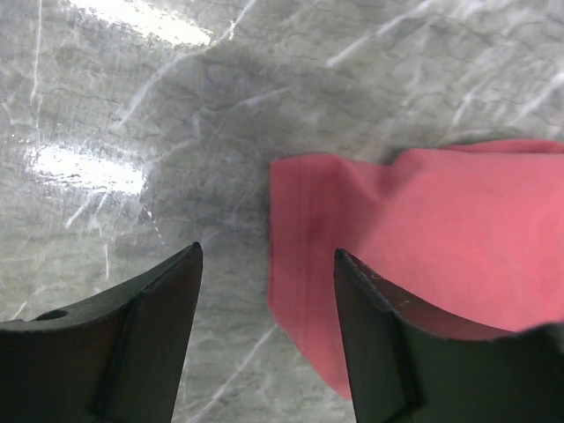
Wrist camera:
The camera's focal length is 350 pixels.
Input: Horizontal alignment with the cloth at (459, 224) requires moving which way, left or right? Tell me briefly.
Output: Should be right.
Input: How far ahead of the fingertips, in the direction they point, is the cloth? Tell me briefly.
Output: Approximately 3.1 cm.
